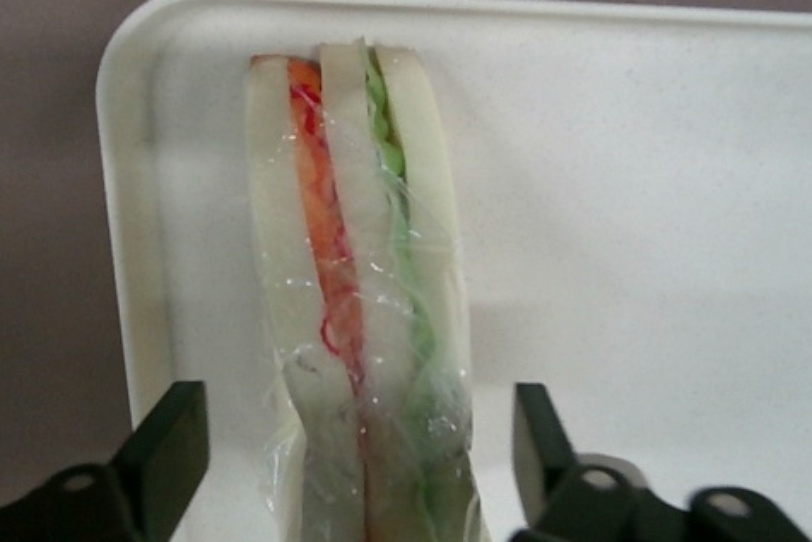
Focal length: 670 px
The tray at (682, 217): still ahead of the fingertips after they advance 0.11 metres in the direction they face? No.
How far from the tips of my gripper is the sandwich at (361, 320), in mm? 41 millimetres.
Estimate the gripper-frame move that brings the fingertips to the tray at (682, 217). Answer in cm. Right 9.6 centimetres, up 3.7 centimetres and forward 4.7 centimetres.
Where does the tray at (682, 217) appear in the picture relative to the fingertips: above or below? Above.
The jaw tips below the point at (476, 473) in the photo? No.
